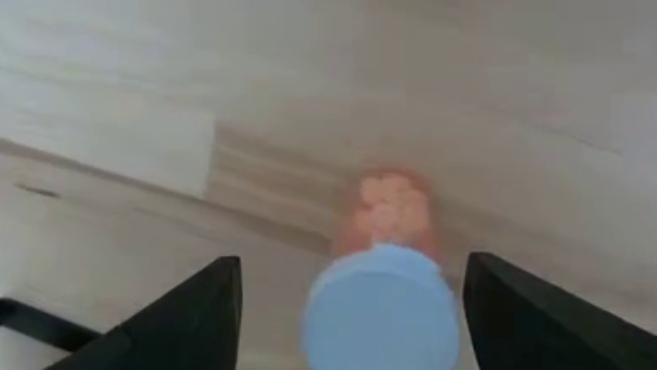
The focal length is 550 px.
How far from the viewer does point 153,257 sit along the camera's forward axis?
16.7cm

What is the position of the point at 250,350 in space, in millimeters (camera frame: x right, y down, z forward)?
(-25, 53, 171)

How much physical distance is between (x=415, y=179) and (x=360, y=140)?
18 millimetres

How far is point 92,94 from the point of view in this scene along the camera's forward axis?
153mm

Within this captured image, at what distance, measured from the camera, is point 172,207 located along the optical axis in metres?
0.161

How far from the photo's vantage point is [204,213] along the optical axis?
0.523ft

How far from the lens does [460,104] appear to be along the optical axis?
0.461 ft

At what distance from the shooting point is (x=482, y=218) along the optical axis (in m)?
0.148

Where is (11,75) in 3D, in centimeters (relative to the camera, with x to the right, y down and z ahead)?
(-9.6, -3.3, 15.5)

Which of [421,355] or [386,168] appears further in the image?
[386,168]

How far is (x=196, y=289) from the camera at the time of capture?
8.5 cm

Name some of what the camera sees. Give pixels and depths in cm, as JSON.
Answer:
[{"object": "white cap", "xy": [381, 321], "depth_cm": 9.7}]

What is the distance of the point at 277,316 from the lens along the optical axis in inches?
6.55

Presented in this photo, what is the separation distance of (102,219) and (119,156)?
2.2 cm

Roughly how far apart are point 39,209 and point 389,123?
11.5 cm

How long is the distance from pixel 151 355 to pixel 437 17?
0.350 feet

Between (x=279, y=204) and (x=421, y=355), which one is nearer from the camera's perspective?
(x=421, y=355)

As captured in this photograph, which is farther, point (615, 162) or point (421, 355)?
point (615, 162)
